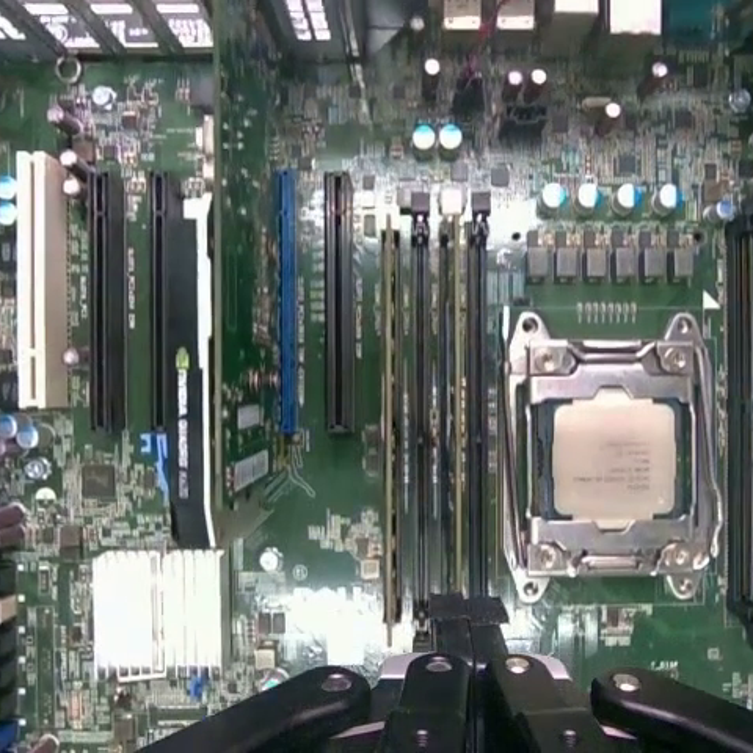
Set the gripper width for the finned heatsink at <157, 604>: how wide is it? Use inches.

I'd say 1.7 inches.

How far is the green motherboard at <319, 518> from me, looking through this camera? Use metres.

Depth: 0.222 metres.

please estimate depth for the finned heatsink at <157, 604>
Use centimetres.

The depth is 21.1 centimetres.

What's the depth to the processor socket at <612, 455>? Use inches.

Roughly 8.5 inches.

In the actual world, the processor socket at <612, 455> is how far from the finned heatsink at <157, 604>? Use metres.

About 0.165 metres apart.

